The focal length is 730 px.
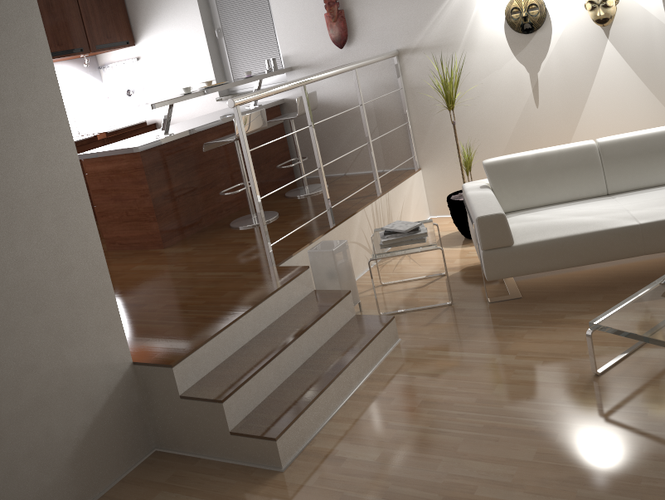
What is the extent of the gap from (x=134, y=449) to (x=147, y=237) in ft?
7.42

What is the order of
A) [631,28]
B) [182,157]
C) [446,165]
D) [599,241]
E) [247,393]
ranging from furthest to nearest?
[446,165], [182,157], [631,28], [599,241], [247,393]

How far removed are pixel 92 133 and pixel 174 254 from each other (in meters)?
3.06

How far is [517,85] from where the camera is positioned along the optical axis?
18.5 ft

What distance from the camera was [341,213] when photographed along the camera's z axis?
17.6ft

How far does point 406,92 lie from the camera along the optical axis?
6.11 metres

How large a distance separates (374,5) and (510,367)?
3.54 metres

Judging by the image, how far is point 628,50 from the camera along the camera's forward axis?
5142 mm

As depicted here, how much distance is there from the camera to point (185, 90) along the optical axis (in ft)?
18.0

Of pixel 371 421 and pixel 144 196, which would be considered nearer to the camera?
pixel 371 421

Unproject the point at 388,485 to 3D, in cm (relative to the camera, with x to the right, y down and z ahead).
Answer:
(22, 91, 300)

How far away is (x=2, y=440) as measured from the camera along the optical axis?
9.69 feet

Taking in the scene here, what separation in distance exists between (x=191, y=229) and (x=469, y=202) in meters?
2.30

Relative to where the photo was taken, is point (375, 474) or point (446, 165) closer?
point (375, 474)

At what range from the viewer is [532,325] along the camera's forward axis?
159 inches

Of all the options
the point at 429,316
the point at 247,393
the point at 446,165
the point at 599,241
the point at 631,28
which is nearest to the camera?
the point at 247,393

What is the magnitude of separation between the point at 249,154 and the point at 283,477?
1881 mm

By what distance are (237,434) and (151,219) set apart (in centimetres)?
251

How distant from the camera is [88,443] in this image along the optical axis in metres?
3.30

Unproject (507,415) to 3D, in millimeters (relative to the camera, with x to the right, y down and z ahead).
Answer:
(759, 706, 3274)

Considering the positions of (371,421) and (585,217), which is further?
(585,217)

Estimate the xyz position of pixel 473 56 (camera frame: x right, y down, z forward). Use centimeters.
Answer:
(114, -155, 571)

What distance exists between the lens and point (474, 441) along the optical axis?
3.15m
